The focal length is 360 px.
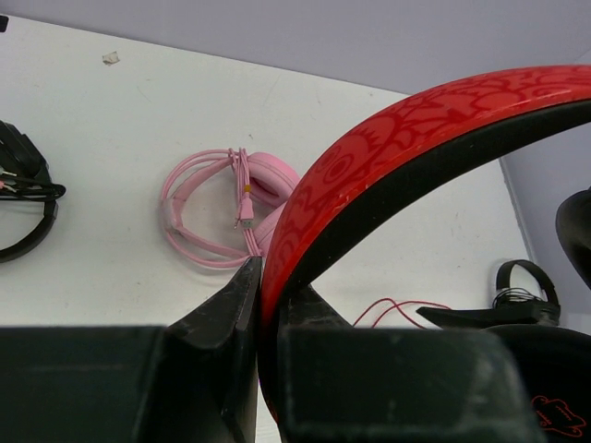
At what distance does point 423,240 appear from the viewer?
685 mm

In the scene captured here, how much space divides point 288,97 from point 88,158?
1.224 feet

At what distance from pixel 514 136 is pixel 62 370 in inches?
3.45

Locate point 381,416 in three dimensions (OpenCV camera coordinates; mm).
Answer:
(7, 15, 28)

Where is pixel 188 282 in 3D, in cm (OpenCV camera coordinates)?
(-14.4, 8.4, 52.4)

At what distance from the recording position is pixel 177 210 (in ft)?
1.708

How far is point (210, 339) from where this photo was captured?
6.7cm

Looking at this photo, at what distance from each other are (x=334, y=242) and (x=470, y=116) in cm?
4.0

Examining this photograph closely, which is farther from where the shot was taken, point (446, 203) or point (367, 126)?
point (446, 203)

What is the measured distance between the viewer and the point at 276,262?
0.093 m

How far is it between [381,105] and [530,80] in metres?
0.751

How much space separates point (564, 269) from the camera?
74.6 cm

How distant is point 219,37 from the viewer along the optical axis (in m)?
0.647

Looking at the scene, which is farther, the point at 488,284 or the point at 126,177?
the point at 488,284

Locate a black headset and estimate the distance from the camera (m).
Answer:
(22, 185), 0.453 m

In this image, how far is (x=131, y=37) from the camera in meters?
0.636

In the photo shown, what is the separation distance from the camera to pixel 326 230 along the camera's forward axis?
3.28 inches
